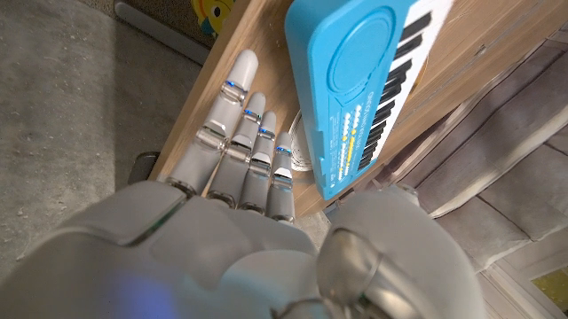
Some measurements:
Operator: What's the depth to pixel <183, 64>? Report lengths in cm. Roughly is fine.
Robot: Approximately 77 cm.
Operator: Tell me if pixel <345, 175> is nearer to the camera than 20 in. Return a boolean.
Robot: True
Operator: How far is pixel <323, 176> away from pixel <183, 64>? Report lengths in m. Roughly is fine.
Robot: roughly 0.75 m
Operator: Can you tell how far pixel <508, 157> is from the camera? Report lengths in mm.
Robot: It's about 559 mm away.
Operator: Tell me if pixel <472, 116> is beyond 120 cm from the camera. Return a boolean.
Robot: False
